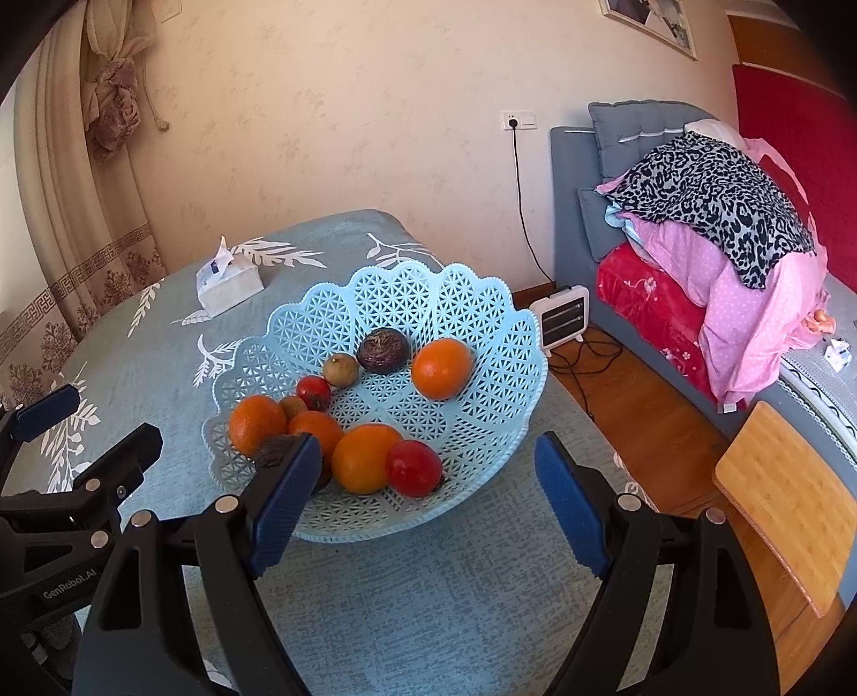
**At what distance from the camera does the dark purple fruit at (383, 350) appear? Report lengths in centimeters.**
Along the camera's viewing axis, the dark purple fruit at (383, 350) is 23.8 centimeters out.

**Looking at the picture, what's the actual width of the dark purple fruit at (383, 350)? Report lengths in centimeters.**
The true width of the dark purple fruit at (383, 350) is 4.0 centimeters.

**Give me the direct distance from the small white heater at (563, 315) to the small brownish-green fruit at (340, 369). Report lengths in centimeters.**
From the small white heater to the small brownish-green fruit at (340, 369) it is 120.9 centimeters.

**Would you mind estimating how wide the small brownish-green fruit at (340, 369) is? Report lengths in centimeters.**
A gripper closing on the small brownish-green fruit at (340, 369) needs an opening of about 2.7 centimeters.

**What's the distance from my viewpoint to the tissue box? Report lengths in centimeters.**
The range from the camera to the tissue box is 38.8 centimeters.

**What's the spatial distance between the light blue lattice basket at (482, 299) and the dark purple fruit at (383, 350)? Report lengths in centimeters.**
The distance from the light blue lattice basket to the dark purple fruit at (383, 350) is 8.0 centimeters.

